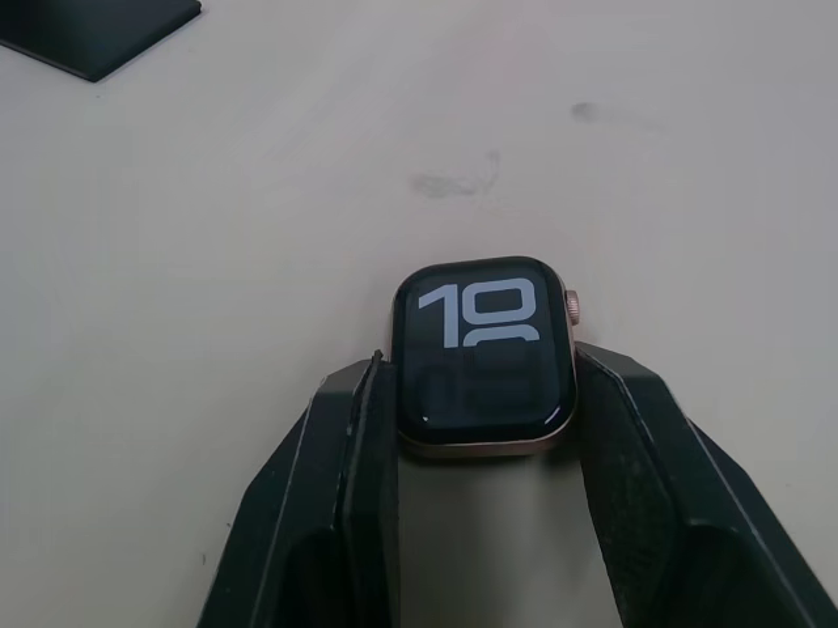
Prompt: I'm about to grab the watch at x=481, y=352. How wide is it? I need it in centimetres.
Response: 3.2 cm

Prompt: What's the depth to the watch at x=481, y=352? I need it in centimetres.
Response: 9.2 cm

